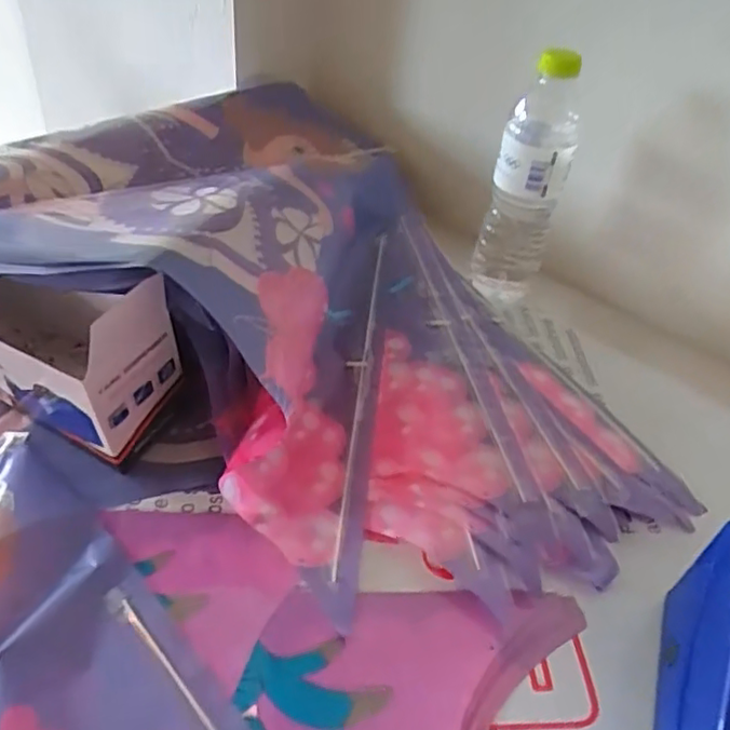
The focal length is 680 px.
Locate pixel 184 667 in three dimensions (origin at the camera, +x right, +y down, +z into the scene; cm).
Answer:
(-10.3, 17.3, 38.7)

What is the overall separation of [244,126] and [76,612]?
0.483 m

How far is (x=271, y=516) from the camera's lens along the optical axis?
0.465 m

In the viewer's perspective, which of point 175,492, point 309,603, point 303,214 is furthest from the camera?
point 303,214

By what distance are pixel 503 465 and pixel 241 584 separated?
193 mm

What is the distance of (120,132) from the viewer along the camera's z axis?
56.8 cm

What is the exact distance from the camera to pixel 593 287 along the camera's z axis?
65.9 cm

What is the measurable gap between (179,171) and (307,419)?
0.238m

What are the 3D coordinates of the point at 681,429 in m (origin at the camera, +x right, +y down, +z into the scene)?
(0.302, 0.061, 0.645)

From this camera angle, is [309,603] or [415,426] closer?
[309,603]

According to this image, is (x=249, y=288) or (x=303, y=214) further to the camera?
(x=303, y=214)

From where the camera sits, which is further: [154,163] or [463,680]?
[154,163]

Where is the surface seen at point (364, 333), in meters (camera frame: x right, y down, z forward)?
(0.000, -0.027, 0.575)

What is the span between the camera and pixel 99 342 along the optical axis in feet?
1.298

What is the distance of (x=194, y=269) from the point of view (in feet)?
1.369

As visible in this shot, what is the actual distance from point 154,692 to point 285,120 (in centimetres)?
55.9

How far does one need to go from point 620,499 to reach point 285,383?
0.255 m

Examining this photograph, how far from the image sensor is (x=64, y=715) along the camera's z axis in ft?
1.177

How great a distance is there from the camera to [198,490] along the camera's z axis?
477 millimetres

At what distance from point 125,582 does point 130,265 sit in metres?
0.196

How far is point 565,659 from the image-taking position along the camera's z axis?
41.0 centimetres

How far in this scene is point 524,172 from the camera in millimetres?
568

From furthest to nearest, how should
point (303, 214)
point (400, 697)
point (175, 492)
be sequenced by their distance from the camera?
point (303, 214), point (175, 492), point (400, 697)
